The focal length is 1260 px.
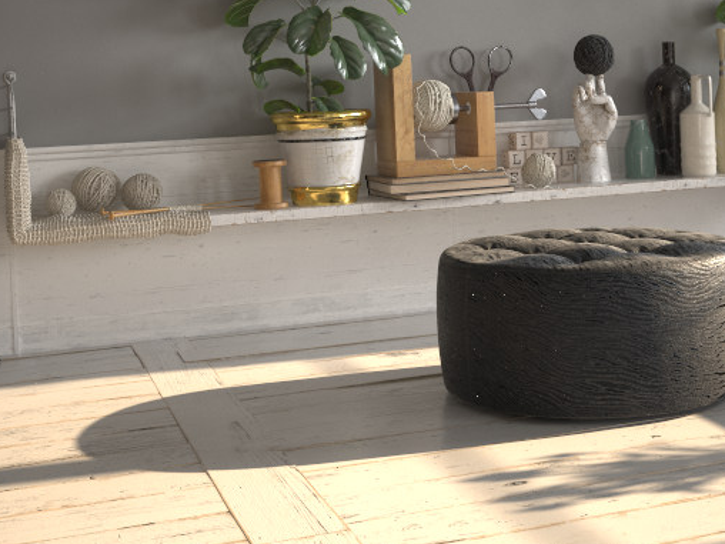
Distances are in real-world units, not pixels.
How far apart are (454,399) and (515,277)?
42 centimetres

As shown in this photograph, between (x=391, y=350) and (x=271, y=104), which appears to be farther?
(x=271, y=104)

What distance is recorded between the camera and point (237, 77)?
12.7 feet

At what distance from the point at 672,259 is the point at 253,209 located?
1422mm

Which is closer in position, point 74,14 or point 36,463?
point 36,463

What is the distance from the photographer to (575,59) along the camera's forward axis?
13.2 ft

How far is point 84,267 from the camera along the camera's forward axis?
151 inches

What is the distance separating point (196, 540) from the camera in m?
2.18

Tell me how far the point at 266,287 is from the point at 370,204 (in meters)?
0.48

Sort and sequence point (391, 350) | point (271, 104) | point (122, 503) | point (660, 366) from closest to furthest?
1. point (122, 503)
2. point (660, 366)
3. point (391, 350)
4. point (271, 104)

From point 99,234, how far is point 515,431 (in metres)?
1.39

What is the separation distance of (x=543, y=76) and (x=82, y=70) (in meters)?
1.49

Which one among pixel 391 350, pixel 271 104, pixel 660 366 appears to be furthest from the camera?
pixel 271 104

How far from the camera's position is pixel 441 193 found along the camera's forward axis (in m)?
3.77

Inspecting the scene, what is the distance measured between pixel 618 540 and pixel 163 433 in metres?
1.16

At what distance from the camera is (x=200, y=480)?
2.50 meters

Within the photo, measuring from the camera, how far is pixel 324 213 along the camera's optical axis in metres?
3.70

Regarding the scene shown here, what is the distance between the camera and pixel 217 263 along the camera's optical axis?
3938 mm

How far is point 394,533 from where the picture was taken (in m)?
2.15

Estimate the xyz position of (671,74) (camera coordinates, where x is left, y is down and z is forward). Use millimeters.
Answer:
(-1030, -652, 4116)

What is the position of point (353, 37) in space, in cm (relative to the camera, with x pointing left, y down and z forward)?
(3, -74, 397)

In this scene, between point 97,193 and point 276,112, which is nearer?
point 97,193

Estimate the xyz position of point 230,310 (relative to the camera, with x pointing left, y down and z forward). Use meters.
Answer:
(0.40, 0.11, 3.95)
